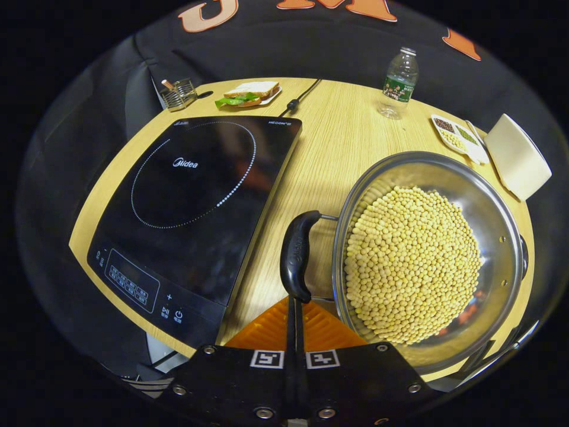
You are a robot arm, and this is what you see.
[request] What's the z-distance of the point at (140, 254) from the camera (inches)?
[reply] 6.5 inches
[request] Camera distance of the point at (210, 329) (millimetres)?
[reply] 132 millimetres
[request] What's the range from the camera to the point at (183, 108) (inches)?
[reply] 16.8 inches
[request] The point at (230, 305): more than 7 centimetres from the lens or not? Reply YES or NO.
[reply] YES
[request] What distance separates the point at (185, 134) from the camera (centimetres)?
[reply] 25.1 centimetres
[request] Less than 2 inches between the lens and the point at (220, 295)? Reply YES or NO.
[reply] NO
